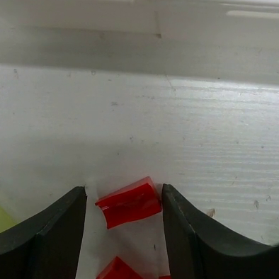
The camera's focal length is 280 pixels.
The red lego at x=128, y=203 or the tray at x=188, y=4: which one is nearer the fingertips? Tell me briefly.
the red lego
